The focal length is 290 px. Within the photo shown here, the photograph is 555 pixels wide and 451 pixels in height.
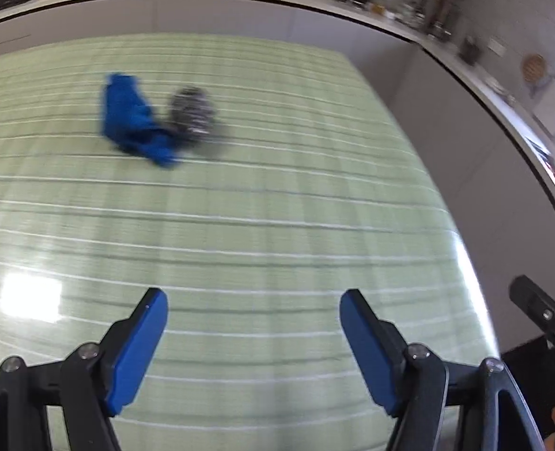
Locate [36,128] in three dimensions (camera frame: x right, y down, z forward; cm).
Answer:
(-29.8, -12.1, 25.3)

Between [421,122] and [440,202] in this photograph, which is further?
[421,122]

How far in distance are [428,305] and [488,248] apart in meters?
1.26

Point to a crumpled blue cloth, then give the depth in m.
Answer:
[133, 122], 0.249 m

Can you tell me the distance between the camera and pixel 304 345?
0.632ft

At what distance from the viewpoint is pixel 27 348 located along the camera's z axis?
0.13 meters

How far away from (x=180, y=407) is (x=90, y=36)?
6.165ft

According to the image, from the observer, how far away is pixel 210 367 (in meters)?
0.17

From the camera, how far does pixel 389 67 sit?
161.1cm

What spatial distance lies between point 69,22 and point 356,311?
1948 mm

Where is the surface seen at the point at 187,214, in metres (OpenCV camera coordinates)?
(-0.076, -0.009, 0.238)

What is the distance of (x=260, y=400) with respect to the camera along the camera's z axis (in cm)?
16.2

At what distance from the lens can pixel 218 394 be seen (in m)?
0.16

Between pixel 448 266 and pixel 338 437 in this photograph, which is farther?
pixel 448 266

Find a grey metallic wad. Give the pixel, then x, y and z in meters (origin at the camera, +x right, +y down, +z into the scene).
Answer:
(193, 114), at (-0.084, -0.113, 0.270)

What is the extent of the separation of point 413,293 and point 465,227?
1356 millimetres

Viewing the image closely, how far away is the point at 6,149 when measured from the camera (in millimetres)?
223

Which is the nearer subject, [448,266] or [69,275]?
[69,275]

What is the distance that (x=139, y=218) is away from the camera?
8.83 inches
